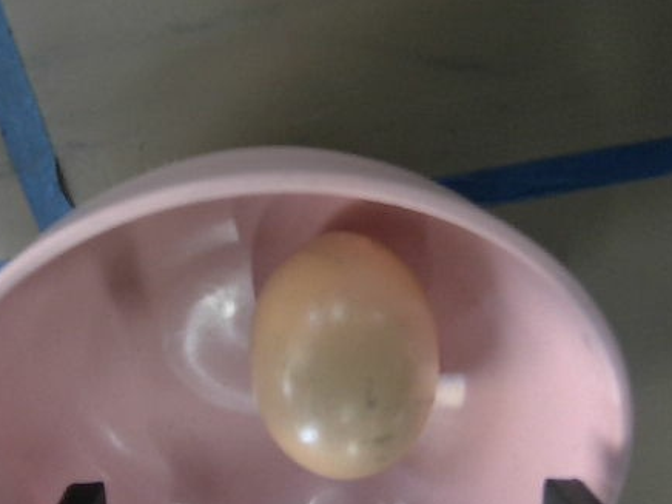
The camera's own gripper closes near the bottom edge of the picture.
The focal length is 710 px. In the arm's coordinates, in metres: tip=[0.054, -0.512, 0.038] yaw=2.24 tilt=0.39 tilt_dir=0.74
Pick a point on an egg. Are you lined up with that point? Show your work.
Egg: pixel (344, 341)
Where the gripper would land: (318, 488)
Offset right in the picture ~ 0.004 m
Offset up in the picture ~ 0.038 m
Picture right, in the arm's axes = (cos(yaw), sin(yaw)) = (cos(2.24), sin(2.24)) = (-0.620, 0.784)
Picture up, in the arm's axes = (-sin(yaw), cos(yaw)) = (-0.784, -0.620)
Move = offset right * picture right + offset up * picture up = 0.004 * (-0.620, 0.784) + 0.038 * (-0.784, -0.620) = (-0.032, -0.020) m
Goal = tip + move = (0.054, -0.512) + (-0.032, -0.020) = (0.022, -0.532) m
Distance to move = sqrt((-0.032)**2 + (-0.020)**2) = 0.038 m
Lined up (within 0.02 m)? 0.038 >= 0.02, so no
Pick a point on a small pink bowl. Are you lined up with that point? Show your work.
Small pink bowl: pixel (94, 364)
Where the gripper would land: (318, 488)
Offset right in the picture ~ -0.052 m
Offset up in the picture ~ 0.023 m
Picture right, in the arm's axes = (cos(yaw), sin(yaw)) = (cos(2.24), sin(2.24)) = (-0.620, 0.784)
Picture up, in the arm's axes = (-sin(yaw), cos(yaw)) = (-0.784, -0.620)
Move = offset right * picture right + offset up * picture up = -0.052 * (-0.620, 0.784) + 0.023 * (-0.784, -0.620) = (0.014, -0.055) m
Goal = tip + move = (0.054, -0.512) + (0.014, -0.055) = (0.068, -0.567) m
Distance to move = sqrt(0.014**2 + (-0.055)**2) = 0.057 m
Lined up (within 0.02 m)? 0.057 >= 0.02, so no
